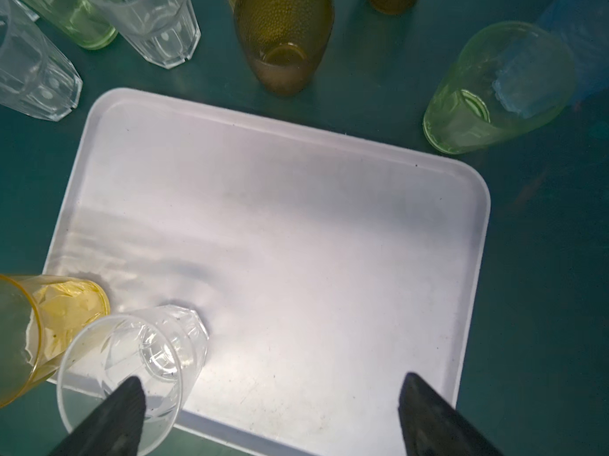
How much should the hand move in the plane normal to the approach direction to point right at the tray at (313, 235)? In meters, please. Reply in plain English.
Move the gripper 0.044 m right and 0.041 m down.
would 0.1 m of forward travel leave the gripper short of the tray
Yes
